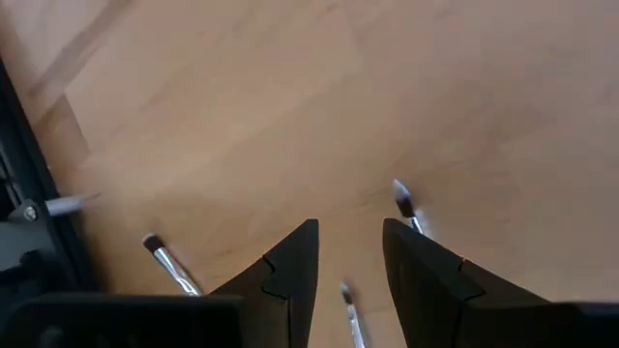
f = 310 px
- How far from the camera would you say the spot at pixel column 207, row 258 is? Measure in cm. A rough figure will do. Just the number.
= 17
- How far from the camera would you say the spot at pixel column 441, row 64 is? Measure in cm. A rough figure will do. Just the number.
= 11
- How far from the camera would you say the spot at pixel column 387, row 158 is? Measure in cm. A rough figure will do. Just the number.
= 12
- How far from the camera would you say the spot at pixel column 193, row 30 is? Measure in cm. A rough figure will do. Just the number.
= 15
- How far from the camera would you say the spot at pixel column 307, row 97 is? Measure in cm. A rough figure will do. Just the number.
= 13
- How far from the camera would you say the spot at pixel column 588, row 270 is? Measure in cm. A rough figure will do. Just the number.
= 10
